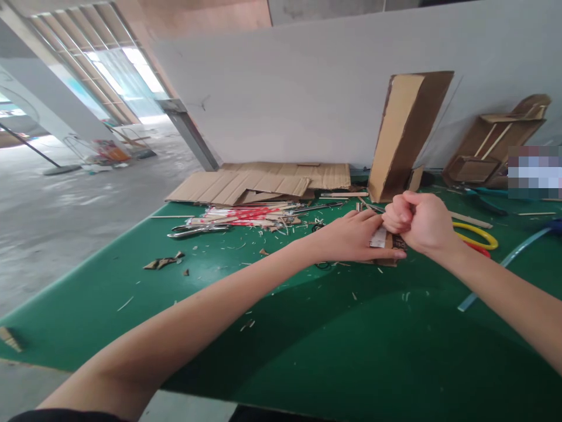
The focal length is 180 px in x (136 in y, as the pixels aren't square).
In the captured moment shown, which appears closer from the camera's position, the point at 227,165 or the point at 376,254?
the point at 376,254

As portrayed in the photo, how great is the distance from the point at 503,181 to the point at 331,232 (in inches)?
20.04

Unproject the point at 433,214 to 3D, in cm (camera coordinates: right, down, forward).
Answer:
(16.4, 0.5, 17.1)

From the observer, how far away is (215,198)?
0.515 meters

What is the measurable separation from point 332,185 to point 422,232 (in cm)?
28.7

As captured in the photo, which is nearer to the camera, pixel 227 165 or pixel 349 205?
pixel 349 205

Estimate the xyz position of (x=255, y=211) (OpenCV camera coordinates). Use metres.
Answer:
(-0.056, 0.001, 0.464)

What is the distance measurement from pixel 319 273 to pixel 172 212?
1.443ft

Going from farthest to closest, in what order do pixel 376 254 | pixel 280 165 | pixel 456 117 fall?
pixel 280 165, pixel 456 117, pixel 376 254

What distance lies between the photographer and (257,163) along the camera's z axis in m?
0.644

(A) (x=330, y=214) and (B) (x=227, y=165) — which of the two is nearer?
(A) (x=330, y=214)

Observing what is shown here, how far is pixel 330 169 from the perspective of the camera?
527mm

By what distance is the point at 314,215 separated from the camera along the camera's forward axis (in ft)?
1.371

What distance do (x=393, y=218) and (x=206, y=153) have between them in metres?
0.623

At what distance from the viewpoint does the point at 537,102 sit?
9.85 inches

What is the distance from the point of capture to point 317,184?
1.510 ft

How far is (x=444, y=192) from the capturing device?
0.396m

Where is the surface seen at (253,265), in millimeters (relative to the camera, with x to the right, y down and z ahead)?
(-31, 88, 231)

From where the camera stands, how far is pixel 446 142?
1.344ft

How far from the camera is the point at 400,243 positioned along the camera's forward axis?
230 millimetres

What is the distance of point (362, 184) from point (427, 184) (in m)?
0.173

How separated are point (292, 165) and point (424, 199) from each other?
1.537 ft

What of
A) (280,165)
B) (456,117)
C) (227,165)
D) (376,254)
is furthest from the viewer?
(227,165)
